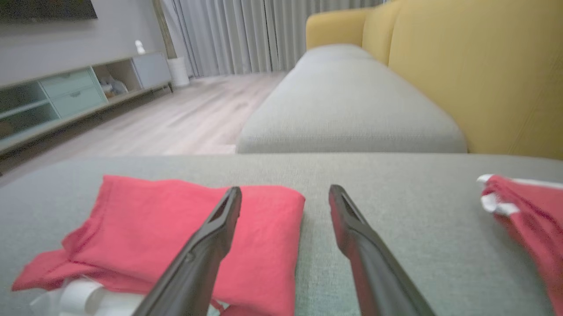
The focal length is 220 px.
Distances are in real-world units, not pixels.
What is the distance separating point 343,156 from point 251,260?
23.5cm

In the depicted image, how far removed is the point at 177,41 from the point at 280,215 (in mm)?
4049

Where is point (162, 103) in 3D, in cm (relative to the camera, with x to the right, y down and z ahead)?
(-130.7, -79.8, 236.7)

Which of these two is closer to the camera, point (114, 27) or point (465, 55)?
point (465, 55)

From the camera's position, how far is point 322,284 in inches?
6.59

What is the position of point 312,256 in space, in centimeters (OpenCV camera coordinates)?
(2.7, 7.1, 18.8)

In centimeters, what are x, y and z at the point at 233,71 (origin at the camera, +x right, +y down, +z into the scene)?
(-77.8, -169.0, 350.2)

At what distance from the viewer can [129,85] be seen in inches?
91.06

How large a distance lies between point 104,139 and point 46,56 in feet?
3.144

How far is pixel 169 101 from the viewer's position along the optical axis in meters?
2.411

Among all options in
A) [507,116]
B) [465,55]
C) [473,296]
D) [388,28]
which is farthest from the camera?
[388,28]

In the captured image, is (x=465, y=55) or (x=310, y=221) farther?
(x=465, y=55)

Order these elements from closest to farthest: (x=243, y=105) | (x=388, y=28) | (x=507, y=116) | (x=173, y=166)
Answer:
1. (x=173, y=166)
2. (x=507, y=116)
3. (x=388, y=28)
4. (x=243, y=105)

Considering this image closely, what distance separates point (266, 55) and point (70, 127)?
258.3 cm

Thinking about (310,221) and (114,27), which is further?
(114,27)

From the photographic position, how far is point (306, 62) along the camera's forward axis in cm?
143.7

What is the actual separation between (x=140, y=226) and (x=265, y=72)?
3.598 meters

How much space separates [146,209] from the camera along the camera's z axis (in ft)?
0.634

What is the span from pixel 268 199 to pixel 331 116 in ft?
1.317

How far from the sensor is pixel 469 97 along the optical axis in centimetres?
50.0

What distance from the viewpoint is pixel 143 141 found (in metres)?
1.484

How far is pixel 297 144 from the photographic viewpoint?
0.518 m

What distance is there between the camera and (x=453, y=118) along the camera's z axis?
0.560 m
